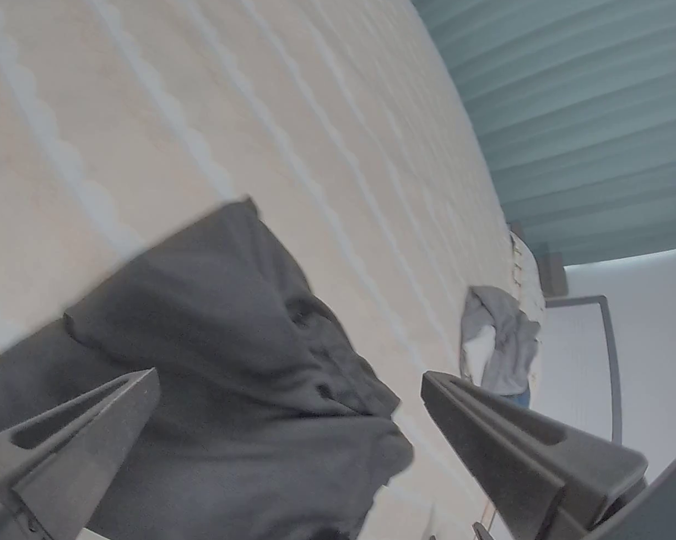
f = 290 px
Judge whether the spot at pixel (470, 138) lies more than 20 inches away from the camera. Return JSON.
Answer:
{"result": true}
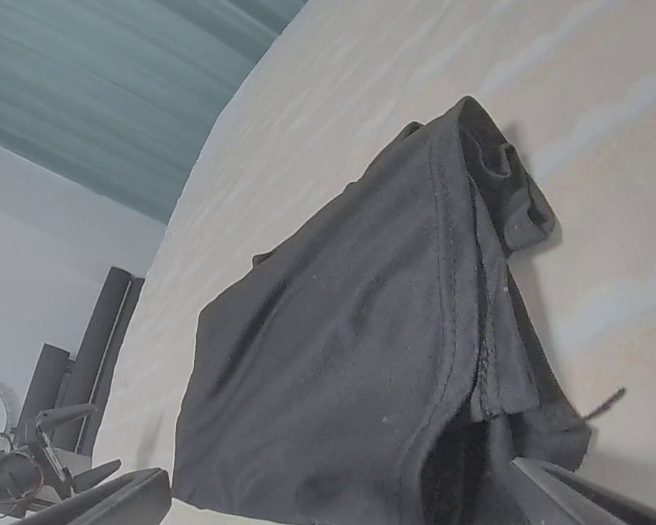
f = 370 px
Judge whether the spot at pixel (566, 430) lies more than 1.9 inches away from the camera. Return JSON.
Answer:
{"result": true}
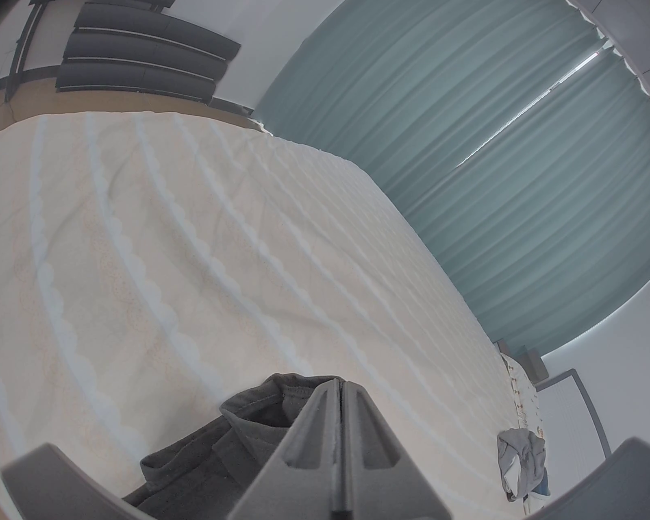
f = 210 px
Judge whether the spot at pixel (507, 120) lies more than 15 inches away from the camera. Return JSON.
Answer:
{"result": true}
